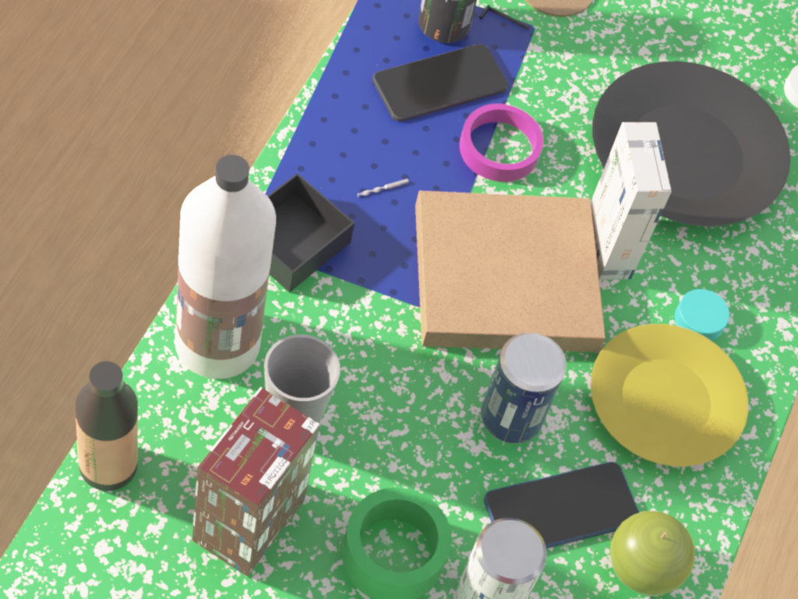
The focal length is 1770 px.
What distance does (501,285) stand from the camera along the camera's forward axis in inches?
73.90

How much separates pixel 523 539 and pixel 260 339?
1.205 feet

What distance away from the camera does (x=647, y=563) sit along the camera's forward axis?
5.552ft

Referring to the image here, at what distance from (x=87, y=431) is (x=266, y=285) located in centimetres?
22.3

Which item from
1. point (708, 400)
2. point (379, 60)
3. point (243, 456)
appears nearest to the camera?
point (243, 456)

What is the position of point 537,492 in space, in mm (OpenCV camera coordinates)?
(140, 195, 1782)

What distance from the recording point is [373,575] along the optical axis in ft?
5.479

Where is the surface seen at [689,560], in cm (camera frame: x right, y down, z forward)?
(28.0, 25.2, 170.6)

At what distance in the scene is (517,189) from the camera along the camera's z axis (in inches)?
78.11

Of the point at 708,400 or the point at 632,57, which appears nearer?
the point at 708,400

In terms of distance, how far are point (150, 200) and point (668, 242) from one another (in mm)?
1134

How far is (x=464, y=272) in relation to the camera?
6.167 feet

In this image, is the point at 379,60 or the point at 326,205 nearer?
the point at 326,205

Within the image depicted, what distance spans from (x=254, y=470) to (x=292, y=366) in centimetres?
19.8

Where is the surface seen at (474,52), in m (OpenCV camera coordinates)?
(0.089, -0.289, 2.067)

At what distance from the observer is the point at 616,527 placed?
5.819ft

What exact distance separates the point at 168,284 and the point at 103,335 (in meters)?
0.137

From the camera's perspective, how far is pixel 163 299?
9.073 ft

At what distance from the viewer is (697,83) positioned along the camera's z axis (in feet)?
6.820

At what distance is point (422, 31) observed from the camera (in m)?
2.076

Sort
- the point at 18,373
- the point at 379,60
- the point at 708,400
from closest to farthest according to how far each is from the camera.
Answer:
the point at 708,400, the point at 379,60, the point at 18,373

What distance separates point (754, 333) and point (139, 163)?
1.290 m
